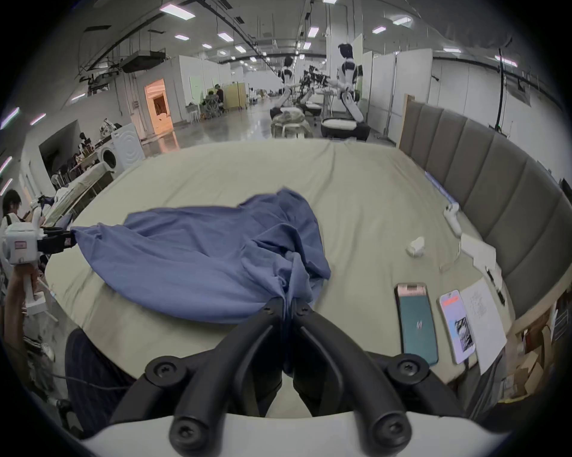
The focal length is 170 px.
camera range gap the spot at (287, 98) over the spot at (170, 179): 2.39 m
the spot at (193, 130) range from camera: 4.13 m
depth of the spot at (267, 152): 0.75 m
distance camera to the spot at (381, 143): 2.41 m
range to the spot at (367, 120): 3.15 m
